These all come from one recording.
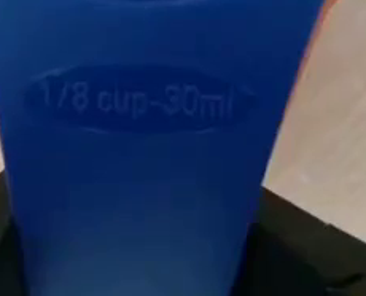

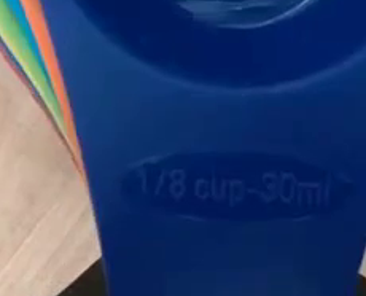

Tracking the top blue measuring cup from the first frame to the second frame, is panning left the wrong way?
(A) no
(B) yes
(B) yes
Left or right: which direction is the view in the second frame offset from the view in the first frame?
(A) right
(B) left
(B) left
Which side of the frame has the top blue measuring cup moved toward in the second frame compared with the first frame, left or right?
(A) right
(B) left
(A) right
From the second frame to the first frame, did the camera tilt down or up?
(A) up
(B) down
(B) down
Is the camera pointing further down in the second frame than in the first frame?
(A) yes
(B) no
(B) no
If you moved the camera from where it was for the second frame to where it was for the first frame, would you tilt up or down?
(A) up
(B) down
(B) down
